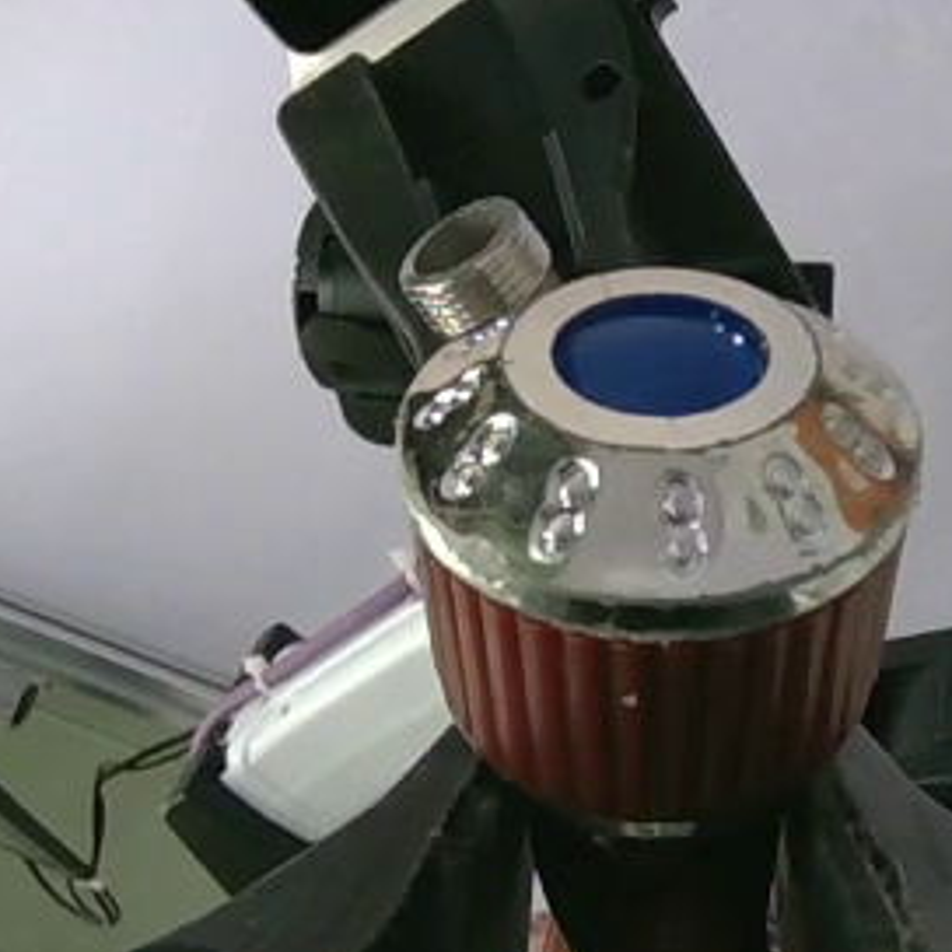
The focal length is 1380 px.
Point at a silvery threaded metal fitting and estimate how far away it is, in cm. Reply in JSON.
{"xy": [481, 264], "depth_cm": 18.5}
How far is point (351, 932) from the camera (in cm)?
8.1
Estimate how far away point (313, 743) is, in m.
0.487
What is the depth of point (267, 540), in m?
0.781
